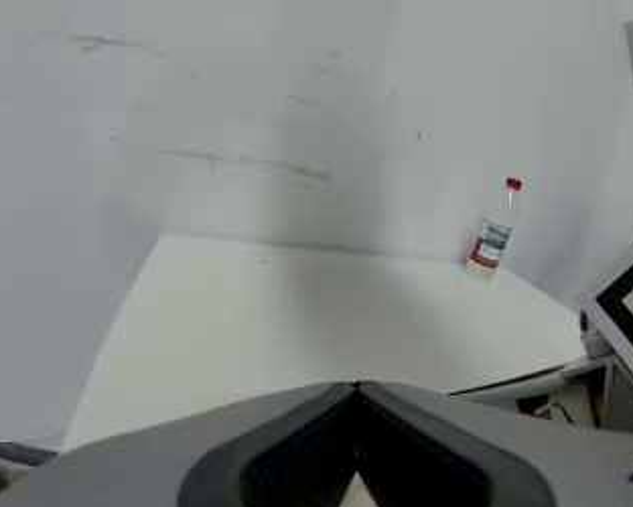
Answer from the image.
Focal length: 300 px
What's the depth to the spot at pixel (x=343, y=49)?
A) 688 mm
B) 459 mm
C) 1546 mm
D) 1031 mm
B

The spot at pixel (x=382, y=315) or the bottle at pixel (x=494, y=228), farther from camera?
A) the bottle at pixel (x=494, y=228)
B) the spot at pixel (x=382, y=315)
A

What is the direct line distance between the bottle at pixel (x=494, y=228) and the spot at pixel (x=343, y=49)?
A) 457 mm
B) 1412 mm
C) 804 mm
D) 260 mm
A

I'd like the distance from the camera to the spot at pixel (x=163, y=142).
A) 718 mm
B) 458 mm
B

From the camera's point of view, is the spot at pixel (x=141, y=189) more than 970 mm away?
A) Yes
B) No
B

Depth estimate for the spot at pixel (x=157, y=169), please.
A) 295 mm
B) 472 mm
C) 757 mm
B

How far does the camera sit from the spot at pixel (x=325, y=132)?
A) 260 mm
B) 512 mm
B

